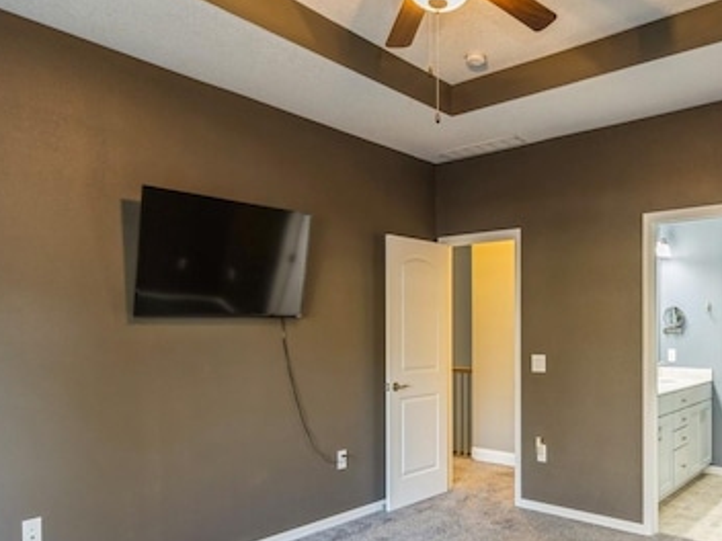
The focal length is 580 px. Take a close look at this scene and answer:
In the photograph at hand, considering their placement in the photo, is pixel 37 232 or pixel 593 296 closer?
pixel 37 232

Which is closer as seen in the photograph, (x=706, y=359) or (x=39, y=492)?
(x=39, y=492)

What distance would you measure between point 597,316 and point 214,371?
2.47 m

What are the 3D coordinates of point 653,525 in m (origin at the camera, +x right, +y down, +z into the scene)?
(1.90, 1.66, 3.37)

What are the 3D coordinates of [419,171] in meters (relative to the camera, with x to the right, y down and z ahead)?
(0.51, -0.78, 4.83)

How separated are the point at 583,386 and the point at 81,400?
9.76 ft

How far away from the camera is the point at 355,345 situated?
13.9ft

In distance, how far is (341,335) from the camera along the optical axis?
4159mm

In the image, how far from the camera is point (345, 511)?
401cm

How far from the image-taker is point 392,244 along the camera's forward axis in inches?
173

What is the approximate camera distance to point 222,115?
371 centimetres

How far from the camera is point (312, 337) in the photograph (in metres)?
3.99

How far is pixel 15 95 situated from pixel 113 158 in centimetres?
44

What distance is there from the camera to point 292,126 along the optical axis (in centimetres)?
402

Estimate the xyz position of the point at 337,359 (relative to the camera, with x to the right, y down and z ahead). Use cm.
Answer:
(-14, 64, 411)

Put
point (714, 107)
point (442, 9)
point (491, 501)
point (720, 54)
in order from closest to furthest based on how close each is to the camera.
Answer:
point (442, 9) → point (720, 54) → point (714, 107) → point (491, 501)

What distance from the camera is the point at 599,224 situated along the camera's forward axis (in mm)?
3825

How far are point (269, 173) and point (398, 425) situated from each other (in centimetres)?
198

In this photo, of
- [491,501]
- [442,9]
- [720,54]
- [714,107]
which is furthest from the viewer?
[491,501]

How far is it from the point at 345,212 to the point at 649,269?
6.93ft

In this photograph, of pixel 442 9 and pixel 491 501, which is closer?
pixel 442 9

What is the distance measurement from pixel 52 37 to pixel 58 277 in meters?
1.10

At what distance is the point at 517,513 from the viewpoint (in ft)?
12.9
